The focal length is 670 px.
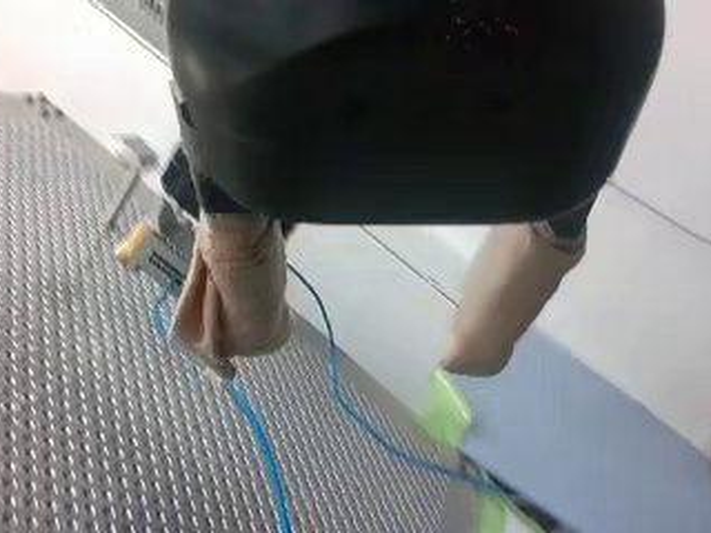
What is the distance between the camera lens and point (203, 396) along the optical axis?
66.6cm

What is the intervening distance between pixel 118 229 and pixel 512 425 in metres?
0.622

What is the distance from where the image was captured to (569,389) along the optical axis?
122.9cm

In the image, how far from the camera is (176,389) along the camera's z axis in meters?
0.647

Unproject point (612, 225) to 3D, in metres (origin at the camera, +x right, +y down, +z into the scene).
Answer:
(0.566, -0.090, 1.512)

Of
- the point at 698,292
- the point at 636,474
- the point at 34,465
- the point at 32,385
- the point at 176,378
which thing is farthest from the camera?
the point at 698,292

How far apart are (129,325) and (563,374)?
0.867 metres

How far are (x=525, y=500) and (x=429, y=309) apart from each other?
0.494 m

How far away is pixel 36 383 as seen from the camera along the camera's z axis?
21.42 inches

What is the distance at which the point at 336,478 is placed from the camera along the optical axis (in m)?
0.696

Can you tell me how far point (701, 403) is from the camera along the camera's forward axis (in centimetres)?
157.3

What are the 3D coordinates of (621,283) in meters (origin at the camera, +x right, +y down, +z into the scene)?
(0.598, 0.038, 1.541)

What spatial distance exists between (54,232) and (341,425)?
38.6 cm

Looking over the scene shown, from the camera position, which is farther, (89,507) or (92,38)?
(92,38)

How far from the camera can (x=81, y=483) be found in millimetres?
495

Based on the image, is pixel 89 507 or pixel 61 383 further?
pixel 61 383

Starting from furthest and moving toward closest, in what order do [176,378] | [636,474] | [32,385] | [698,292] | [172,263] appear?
[698,292] > [636,474] > [176,378] > [32,385] > [172,263]

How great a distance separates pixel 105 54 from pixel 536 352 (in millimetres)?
1065

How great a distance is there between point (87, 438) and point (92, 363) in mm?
91

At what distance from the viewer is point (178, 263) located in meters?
0.358

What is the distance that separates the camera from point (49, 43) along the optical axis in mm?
1449

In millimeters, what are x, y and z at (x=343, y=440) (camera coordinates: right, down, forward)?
(-14, 198, 760)
